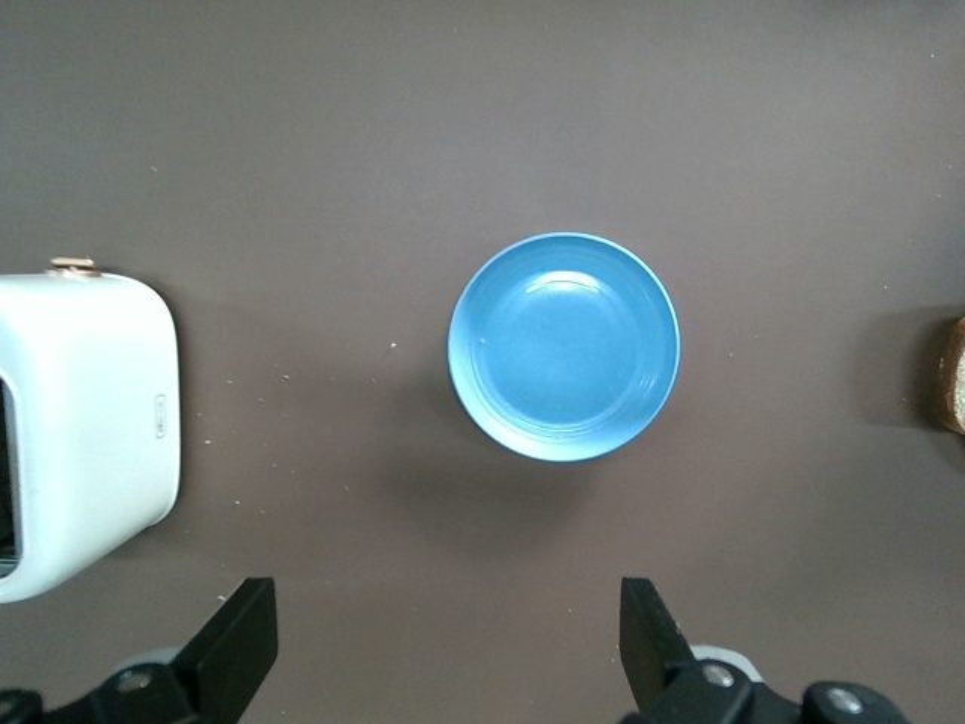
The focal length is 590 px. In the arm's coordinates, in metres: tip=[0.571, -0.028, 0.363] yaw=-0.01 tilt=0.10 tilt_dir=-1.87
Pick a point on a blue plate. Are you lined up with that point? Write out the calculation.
Blue plate: pixel (564, 335)
Spot straight below the gripper: (487, 363)
Offset right in the picture ≈ 0.069 m
Offset up in the picture ≈ 0.024 m
Picture right, in the arm's axes = (cos(yaw), sin(yaw)) = (cos(-0.01), sin(-0.01)) = (1.000, -0.010)
Picture up, in the arm's axes = (-sin(yaw), cos(yaw)) = (0.010, 1.000)
Move = offset right × picture right + offset up × picture up = 0.069 × (1.000, -0.010) + 0.024 × (0.010, 1.000) = (0.069, 0.023) m
New position = tip + move = (0.571, -0.028) + (0.069, 0.023) = (0.640, -0.005) m
Length of the move = √(0.069² + 0.023²) = 0.073 m
Lined up (within 0.02 m)? 0.073 ≥ 0.02, so no
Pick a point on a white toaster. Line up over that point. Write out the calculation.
White toaster: pixel (88, 343)
Spot straight below the gripper: (487, 363)
Offset right in the picture ≈ -0.278 m
Offset up in the picture ≈ 0.041 m
Picture right, in the arm's axes = (cos(yaw), sin(yaw)) = (cos(-0.01), sin(-0.01)) = (1.000, -0.010)
Picture up, in the arm's axes = (-sin(yaw), cos(yaw)) = (0.010, 1.000)
Move = offset right × picture right + offset up × picture up = -0.278 × (1.000, -0.010) + 0.041 × (0.010, 1.000) = (-0.278, 0.044) m
New position = tip + move = (0.571, -0.028) + (-0.278, 0.044) = (0.293, 0.016) m
Length of the move = √((-0.278)² + 0.044²) = 0.281 m
Lined up to begin with (within 0.02 m)? 0.281 ≥ 0.02, so no
